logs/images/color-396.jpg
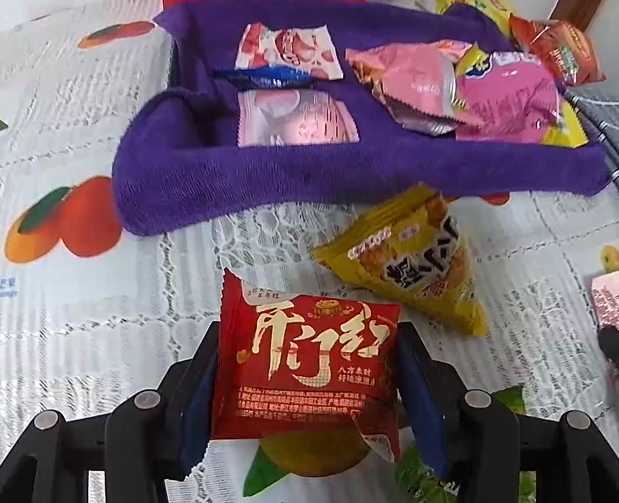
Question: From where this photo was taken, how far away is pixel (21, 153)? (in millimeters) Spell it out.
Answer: One hundred eighty-four millimetres

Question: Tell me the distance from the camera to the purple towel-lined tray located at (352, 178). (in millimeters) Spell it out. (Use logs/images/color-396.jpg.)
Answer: One hundred eighty-one millimetres

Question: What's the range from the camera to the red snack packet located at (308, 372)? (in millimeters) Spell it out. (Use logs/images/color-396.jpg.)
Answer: Ninety-six millimetres

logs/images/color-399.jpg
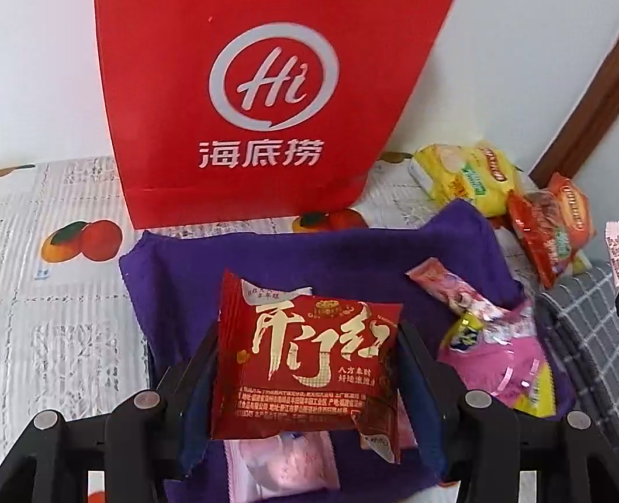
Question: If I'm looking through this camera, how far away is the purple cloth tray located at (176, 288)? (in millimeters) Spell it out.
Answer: Two hundred sixty-one millimetres

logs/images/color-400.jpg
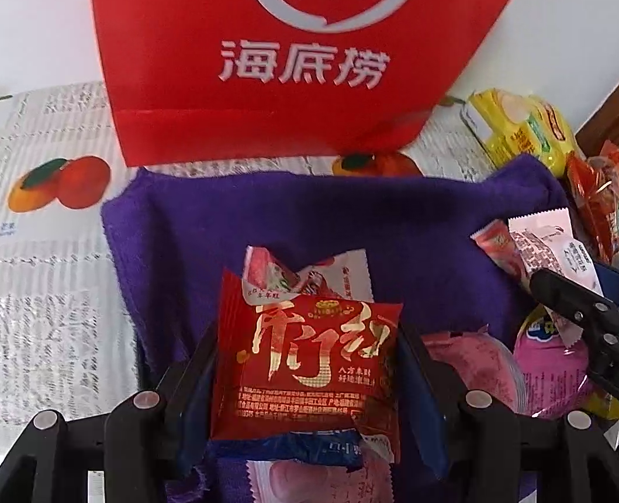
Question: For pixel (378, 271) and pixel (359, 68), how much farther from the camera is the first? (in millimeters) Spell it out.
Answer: Thirty-seven millimetres

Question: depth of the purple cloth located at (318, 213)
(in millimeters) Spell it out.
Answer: Two hundred thirteen millimetres

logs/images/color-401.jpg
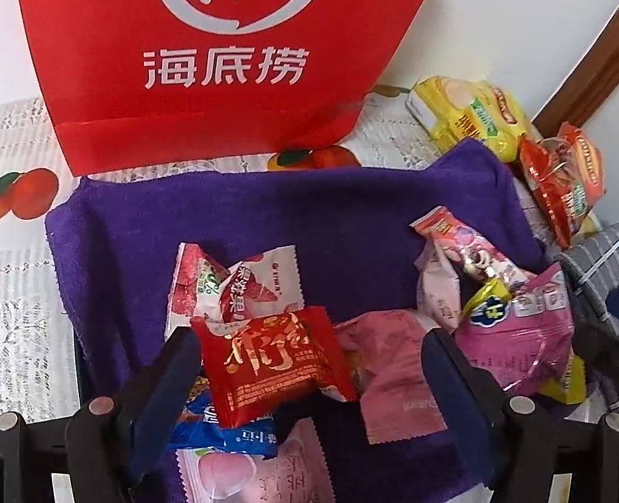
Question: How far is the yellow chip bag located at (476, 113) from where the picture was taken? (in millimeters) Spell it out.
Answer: Three hundred four millimetres

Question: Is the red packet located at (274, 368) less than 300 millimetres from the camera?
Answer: Yes

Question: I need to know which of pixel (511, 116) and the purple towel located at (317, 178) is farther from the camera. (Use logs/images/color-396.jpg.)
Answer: Pixel (511, 116)

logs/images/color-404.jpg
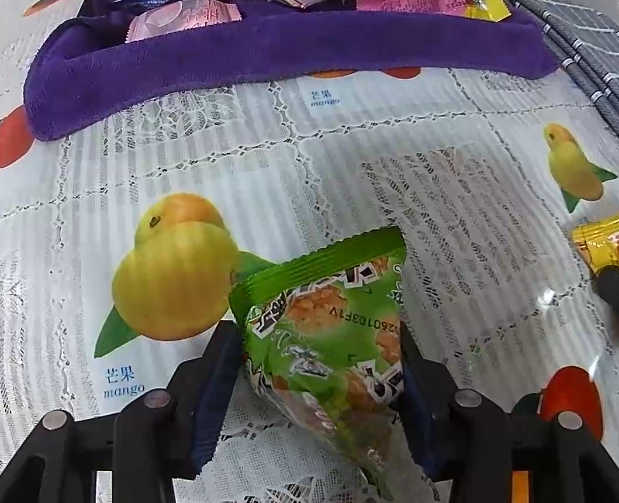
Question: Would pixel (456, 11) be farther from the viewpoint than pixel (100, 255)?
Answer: Yes

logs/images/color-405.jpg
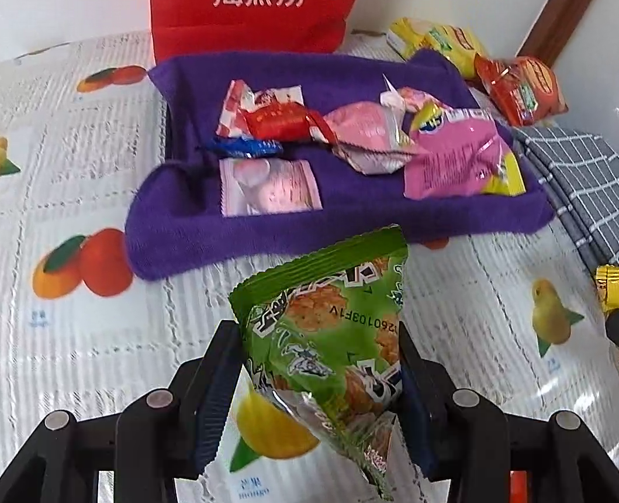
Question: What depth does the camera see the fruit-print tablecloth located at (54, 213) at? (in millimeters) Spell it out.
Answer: Two hundred twenty-seven millimetres

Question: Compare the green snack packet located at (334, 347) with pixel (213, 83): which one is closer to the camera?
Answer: The green snack packet located at (334, 347)

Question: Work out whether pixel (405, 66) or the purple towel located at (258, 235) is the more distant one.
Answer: Pixel (405, 66)

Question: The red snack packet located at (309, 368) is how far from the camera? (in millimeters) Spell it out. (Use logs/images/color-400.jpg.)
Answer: Ninety-eight millimetres

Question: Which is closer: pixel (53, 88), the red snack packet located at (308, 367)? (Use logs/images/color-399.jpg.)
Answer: The red snack packet located at (308, 367)

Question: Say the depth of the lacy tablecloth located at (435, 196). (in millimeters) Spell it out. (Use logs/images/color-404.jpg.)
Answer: One hundred sixty-four millimetres

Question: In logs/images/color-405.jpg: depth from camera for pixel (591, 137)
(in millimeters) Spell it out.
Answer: Four hundred twenty-four millimetres

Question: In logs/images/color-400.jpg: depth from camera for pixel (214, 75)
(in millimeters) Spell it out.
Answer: One hundred seventy-three millimetres

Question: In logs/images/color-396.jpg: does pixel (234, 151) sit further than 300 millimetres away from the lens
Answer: No

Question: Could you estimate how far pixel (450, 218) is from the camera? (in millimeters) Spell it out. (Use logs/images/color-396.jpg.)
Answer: One hundred twenty-seven millimetres

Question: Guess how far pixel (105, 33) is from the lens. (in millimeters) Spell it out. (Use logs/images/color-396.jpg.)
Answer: Two hundred seventy-three millimetres

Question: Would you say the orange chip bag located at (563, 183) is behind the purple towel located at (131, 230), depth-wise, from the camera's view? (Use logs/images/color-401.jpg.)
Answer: Yes

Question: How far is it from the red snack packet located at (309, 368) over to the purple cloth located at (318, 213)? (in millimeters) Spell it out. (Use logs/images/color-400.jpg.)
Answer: One hundred twenty-seven millimetres

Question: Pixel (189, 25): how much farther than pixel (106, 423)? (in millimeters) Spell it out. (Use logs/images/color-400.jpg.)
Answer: Seventy-six millimetres

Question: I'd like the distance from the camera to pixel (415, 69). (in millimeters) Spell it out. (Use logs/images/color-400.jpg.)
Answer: One hundred ninety-six millimetres

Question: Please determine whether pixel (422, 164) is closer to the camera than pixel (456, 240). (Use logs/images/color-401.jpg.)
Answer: No

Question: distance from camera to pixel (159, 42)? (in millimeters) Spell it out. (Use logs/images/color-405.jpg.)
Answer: Three hundred seventeen millimetres

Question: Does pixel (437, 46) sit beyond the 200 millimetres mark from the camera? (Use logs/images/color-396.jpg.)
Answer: Yes

